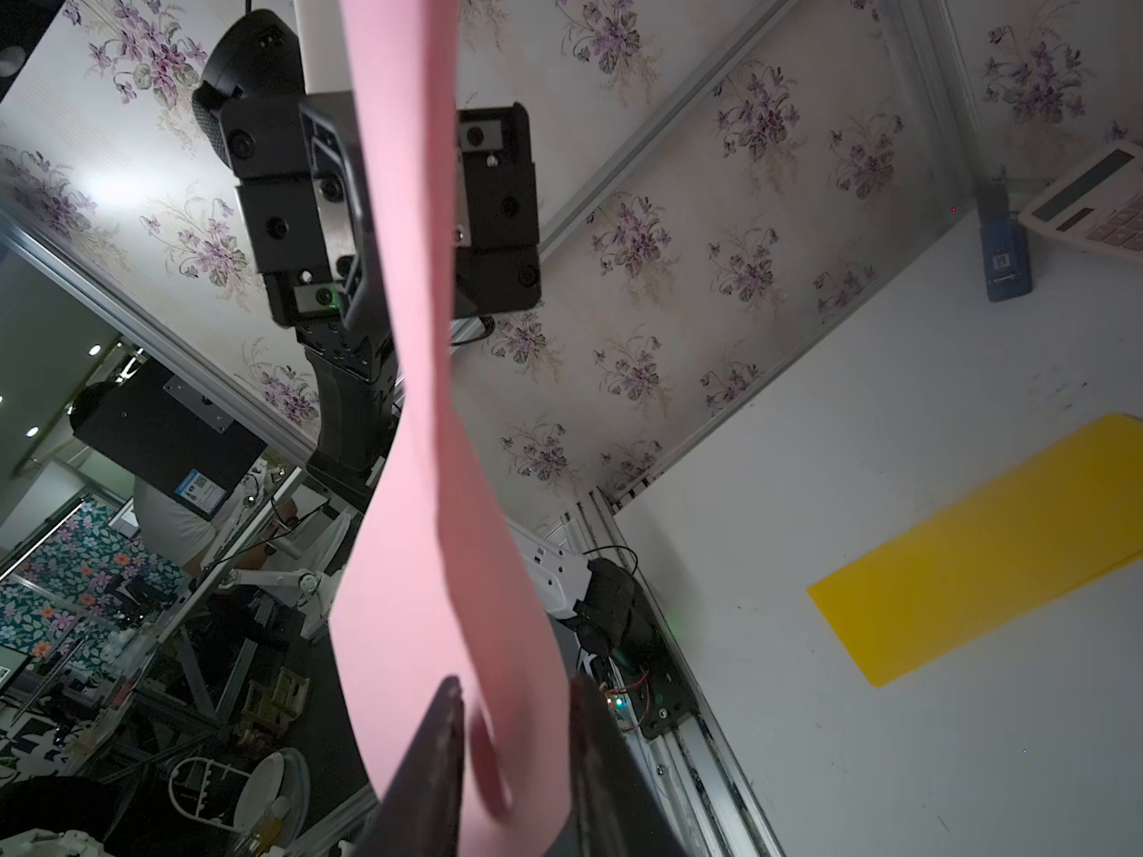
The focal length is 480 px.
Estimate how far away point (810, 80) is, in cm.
67.5
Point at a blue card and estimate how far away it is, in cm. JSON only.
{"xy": [1008, 253], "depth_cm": 56.6}
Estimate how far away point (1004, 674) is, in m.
0.38
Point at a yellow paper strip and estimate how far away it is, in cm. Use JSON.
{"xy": [1005, 550], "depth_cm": 43.0}
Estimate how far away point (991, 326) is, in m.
0.56
